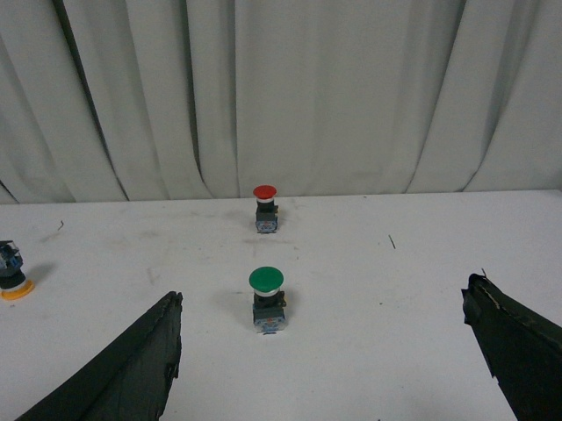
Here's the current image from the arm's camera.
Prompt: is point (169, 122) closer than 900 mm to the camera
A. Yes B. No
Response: A

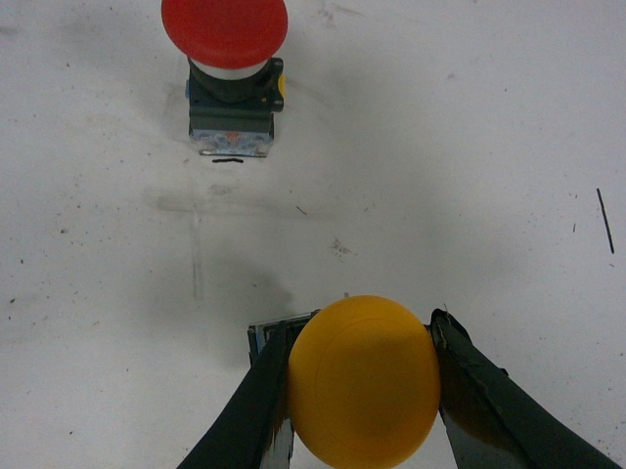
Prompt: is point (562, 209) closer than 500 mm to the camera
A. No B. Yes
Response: B

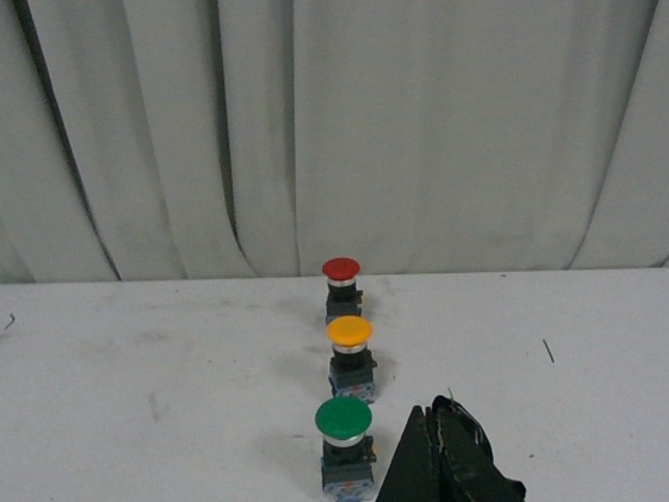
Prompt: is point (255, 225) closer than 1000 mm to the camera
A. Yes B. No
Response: A

